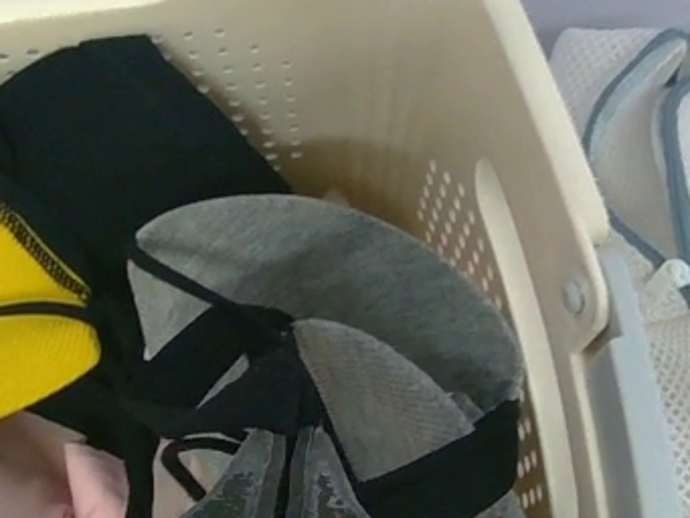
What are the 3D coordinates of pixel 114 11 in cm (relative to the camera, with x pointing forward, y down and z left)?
(28.3, -7.7, 7.3)

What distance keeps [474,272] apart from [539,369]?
5.2 centimetres

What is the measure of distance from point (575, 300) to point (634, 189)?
4.61 inches

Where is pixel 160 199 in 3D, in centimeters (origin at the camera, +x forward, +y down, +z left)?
(30.7, -2.0, 6.4)

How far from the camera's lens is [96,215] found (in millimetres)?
302

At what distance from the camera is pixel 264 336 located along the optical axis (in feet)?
0.918

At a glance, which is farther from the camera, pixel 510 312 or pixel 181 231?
pixel 181 231

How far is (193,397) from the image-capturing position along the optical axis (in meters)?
0.281

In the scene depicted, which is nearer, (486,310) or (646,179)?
(486,310)

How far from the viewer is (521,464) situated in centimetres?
25.7

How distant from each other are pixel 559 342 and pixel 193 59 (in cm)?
15.8

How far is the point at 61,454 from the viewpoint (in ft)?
1.000

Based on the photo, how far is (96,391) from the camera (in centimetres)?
29.5

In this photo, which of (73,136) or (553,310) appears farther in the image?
(73,136)

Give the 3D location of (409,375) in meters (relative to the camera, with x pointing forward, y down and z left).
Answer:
(0.258, 0.035, -0.019)

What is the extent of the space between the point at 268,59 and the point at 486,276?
0.344 ft

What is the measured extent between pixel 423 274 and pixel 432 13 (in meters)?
0.078

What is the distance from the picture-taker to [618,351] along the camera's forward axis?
198mm

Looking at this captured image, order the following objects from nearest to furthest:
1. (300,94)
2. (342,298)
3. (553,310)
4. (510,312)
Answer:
(553,310) → (510,312) → (342,298) → (300,94)

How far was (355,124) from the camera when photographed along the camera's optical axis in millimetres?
319

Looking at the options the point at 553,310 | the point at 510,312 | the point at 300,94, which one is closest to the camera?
the point at 553,310

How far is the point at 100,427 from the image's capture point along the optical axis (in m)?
0.300
